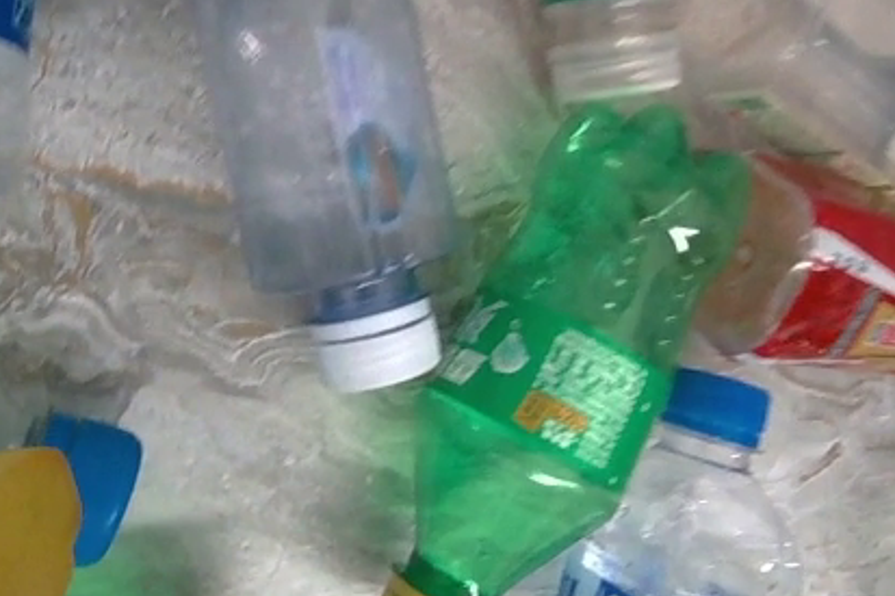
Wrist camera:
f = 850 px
Which way should I push the white cap at pixel x=391, y=347 to get it closer to the green bottle at pixel x=545, y=399: right or left, from the camera's view?
right
A sideways reach starts at the green bottle at pixel x=545, y=399 and ends at the white cap at pixel x=391, y=347. Which image direction is that, left or right?
left
